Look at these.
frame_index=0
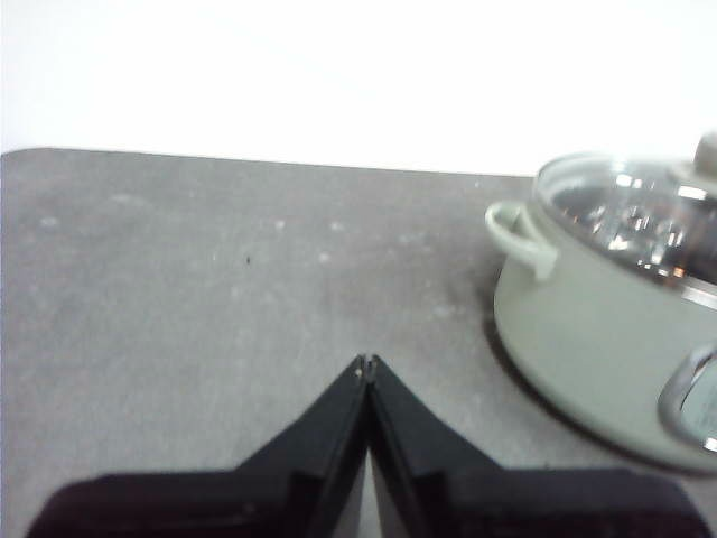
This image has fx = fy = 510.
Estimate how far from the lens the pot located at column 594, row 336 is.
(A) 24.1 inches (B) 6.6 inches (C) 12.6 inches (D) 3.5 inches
C
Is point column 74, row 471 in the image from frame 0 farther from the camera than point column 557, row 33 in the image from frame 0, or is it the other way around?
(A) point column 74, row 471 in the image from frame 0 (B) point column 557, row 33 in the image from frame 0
B
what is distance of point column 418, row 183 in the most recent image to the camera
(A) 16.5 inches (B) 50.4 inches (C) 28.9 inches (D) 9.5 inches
C
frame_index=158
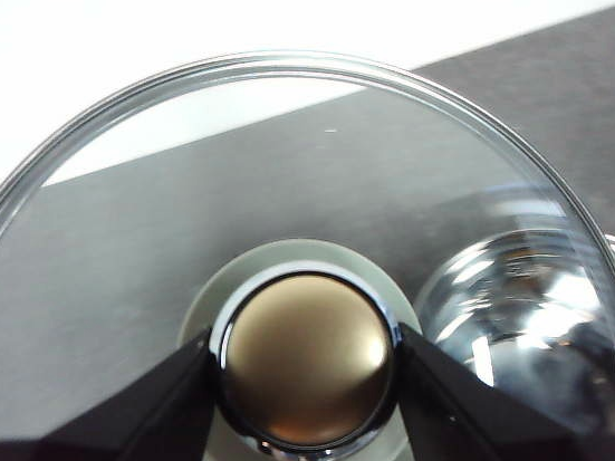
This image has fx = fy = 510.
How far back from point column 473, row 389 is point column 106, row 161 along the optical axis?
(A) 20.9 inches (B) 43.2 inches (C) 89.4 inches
A
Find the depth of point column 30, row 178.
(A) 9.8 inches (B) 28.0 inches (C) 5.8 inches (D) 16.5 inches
C
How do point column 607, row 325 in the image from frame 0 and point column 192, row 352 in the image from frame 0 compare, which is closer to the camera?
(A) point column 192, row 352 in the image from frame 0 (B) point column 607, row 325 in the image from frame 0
B
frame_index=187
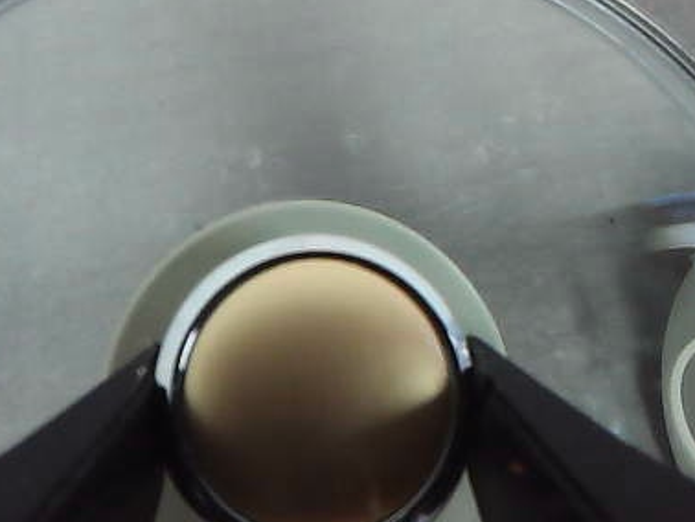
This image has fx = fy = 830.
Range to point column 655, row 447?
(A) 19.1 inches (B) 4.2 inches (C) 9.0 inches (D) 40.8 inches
A
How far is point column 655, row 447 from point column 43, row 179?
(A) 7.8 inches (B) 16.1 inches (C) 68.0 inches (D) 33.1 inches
B
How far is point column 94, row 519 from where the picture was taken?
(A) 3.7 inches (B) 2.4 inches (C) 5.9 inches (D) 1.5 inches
A
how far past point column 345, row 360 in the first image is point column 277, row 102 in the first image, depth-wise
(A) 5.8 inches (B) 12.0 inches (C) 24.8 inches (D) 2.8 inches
B
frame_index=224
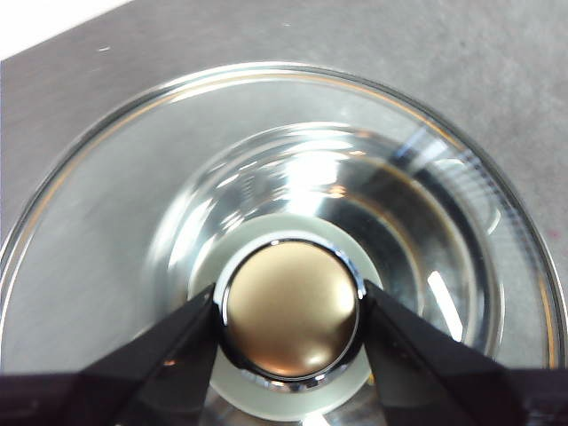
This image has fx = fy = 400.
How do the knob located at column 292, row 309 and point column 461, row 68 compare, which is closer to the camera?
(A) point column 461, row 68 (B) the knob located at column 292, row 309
B
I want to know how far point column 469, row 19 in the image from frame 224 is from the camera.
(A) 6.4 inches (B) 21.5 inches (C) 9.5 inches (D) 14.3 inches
B
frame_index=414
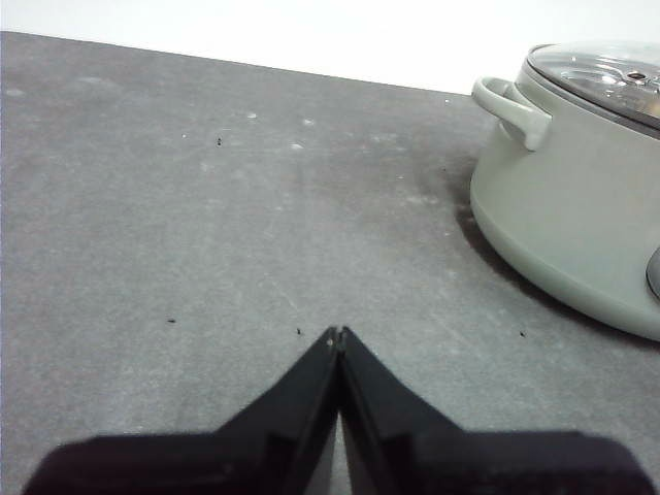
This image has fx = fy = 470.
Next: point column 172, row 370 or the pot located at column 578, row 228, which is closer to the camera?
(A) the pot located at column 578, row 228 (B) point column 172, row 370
B
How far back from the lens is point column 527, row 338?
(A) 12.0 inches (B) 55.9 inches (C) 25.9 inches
A
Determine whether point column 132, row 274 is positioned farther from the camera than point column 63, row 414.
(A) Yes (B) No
A
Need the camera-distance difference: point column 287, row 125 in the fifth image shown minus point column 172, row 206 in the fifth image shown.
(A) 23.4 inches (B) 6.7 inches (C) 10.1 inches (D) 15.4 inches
B
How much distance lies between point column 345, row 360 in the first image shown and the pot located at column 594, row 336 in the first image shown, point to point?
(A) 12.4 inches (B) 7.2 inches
B
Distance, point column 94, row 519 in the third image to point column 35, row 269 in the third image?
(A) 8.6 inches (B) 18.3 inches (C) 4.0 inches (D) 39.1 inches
B
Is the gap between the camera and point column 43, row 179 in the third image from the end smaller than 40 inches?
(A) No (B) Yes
B
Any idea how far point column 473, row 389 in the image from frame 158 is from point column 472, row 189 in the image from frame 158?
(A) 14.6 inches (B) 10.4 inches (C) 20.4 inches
C
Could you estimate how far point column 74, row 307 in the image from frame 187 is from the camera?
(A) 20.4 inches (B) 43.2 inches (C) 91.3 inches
A
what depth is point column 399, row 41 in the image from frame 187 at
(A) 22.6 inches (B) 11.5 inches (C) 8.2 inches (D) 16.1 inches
A
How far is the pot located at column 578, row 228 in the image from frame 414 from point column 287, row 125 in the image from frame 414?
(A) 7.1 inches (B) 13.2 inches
B
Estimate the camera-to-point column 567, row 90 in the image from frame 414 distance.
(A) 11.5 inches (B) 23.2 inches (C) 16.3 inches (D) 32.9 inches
A
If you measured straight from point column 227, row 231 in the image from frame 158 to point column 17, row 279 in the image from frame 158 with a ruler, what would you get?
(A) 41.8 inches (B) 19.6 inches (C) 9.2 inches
C
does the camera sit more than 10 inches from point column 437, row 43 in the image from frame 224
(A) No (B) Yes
B
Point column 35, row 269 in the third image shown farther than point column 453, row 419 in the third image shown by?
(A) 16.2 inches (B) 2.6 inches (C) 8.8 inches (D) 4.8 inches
A
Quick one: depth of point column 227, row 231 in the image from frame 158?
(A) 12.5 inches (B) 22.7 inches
B
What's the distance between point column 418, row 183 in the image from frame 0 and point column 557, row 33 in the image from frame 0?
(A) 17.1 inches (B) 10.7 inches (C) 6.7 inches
B
